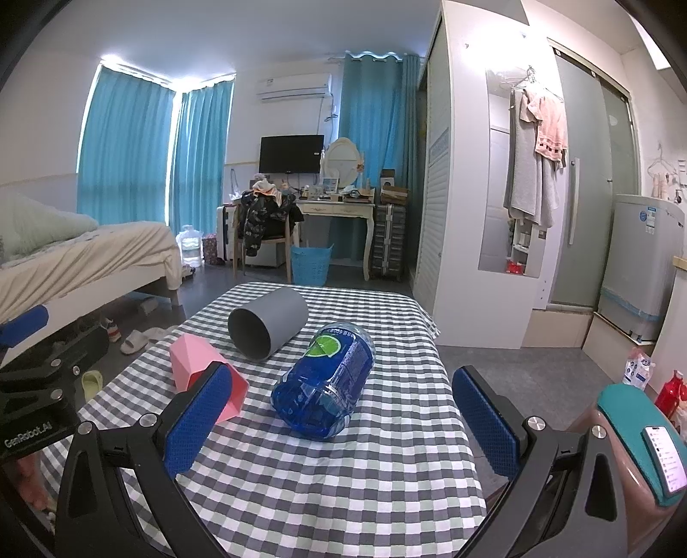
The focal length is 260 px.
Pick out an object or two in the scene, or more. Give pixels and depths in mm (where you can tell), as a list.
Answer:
- teal seat (636, 434)
- white wardrobe (468, 206): 1113 mm

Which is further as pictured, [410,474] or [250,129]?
[250,129]

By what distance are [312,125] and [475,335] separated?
2.587 m

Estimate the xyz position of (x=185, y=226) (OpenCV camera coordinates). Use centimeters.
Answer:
(-206.2, -79.6, 295.1)

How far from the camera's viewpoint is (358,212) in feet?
7.567

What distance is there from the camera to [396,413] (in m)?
0.235

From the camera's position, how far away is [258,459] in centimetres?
17.4

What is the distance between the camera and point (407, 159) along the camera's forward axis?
2.428 m

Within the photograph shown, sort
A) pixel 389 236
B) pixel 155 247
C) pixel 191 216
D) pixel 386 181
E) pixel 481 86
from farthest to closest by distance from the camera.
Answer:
pixel 191 216 → pixel 386 181 → pixel 389 236 → pixel 155 247 → pixel 481 86

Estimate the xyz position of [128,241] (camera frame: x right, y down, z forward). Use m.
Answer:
(-1.190, -0.255, 1.091)

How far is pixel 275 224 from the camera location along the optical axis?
1876mm

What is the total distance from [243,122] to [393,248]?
2.346m

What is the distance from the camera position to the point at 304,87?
232.9 cm

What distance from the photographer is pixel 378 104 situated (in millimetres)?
2327

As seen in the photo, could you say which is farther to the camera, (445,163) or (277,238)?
(277,238)

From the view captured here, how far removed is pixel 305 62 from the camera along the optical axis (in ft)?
7.411

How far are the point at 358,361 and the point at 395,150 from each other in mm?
2724

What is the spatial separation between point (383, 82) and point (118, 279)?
117.55 inches
